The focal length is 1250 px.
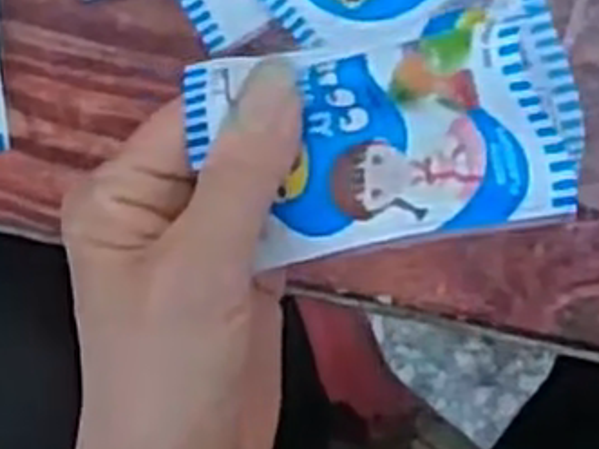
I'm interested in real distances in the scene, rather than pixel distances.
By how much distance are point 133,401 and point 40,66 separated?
0.444ft

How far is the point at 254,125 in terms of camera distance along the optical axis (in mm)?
325

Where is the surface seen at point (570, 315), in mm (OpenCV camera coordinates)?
(89, 30, 436)

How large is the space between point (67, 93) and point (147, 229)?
0.098 m

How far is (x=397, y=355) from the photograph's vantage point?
1.086 m

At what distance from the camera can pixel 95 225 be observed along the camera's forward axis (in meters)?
0.336

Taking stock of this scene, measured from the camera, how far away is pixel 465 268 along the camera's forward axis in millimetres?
432

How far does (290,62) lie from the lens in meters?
0.321

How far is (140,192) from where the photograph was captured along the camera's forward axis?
33.6 cm

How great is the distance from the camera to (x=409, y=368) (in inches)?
42.87

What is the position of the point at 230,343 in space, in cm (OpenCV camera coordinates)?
(-1.8, 3.0, 32.5)

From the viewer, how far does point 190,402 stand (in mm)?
323

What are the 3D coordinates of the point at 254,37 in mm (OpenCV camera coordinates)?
(-14, -58, 390)

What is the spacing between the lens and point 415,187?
1.025 ft

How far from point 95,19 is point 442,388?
736 millimetres

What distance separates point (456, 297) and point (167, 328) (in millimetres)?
140
